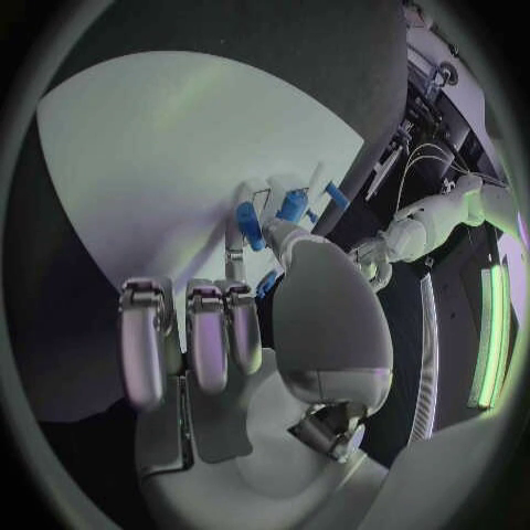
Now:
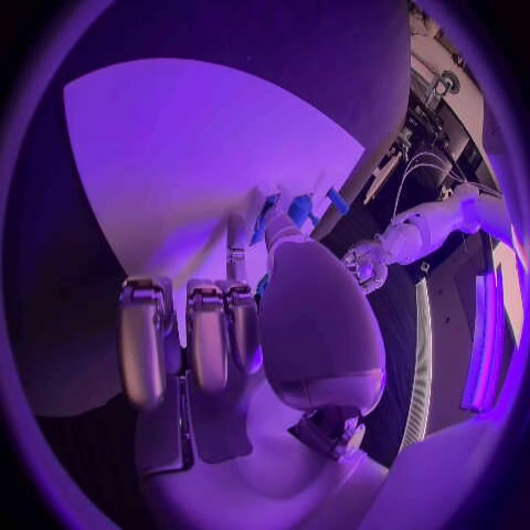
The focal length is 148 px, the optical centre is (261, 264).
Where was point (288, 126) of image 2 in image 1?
[278, 114]
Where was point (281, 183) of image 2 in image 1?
[271, 178]
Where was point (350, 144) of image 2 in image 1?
[349, 136]
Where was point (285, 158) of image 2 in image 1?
[277, 150]
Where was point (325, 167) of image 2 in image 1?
[322, 160]
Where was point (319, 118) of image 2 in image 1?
[313, 106]
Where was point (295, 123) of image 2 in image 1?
[285, 111]
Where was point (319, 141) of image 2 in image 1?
[314, 132]
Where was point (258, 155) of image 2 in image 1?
[245, 147]
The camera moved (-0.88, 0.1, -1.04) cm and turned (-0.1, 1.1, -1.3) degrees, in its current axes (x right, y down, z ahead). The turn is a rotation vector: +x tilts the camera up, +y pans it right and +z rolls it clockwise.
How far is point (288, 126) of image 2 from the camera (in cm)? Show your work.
In image 1: (278, 114)
Lens distortion: too large to triangulate
Depth ≈ 9.4 cm
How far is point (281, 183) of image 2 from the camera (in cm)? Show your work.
In image 1: (271, 178)
Lens distortion: too large to triangulate
Depth ≈ 14.0 cm
